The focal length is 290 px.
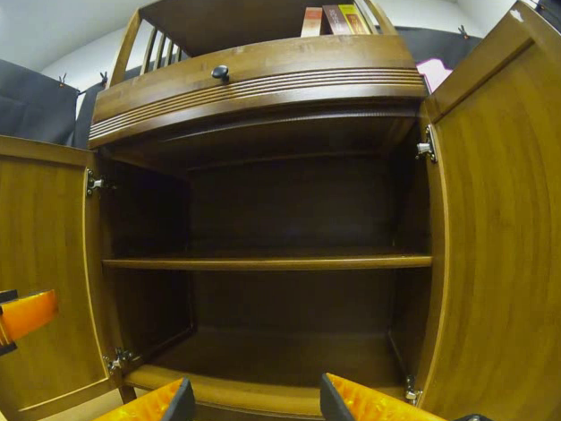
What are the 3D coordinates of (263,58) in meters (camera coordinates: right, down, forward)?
(-0.019, -0.283, 0.409)

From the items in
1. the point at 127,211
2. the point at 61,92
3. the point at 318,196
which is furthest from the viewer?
the point at 61,92

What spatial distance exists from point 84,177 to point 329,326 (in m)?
0.723

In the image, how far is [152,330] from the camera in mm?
571

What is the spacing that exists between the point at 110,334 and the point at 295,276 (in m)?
0.497

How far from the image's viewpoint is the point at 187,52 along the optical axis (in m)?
0.888

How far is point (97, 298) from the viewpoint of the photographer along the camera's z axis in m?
0.430

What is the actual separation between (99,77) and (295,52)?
137.0cm

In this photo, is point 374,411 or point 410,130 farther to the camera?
point 410,130

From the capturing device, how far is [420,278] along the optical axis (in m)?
0.428

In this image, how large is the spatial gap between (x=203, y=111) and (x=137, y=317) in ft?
1.631

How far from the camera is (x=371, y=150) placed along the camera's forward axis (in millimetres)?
605

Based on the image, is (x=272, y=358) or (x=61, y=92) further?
(x=61, y=92)

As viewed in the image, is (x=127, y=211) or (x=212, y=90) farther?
(x=127, y=211)

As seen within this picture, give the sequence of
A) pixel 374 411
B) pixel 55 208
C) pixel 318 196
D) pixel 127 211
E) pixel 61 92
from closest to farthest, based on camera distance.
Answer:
pixel 374 411 < pixel 55 208 < pixel 127 211 < pixel 318 196 < pixel 61 92

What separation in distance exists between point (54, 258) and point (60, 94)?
1.388 m

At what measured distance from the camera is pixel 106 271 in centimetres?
46.5

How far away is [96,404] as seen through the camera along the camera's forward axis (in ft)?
1.364

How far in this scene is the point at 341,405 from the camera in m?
0.104

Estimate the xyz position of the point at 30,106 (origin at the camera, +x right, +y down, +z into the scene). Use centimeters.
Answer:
(-122.9, -68.3, 95.7)

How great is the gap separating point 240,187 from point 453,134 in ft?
1.896

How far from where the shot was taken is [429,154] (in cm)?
33.8

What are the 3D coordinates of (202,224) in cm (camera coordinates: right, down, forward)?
(-21.4, 4.1, 76.8)
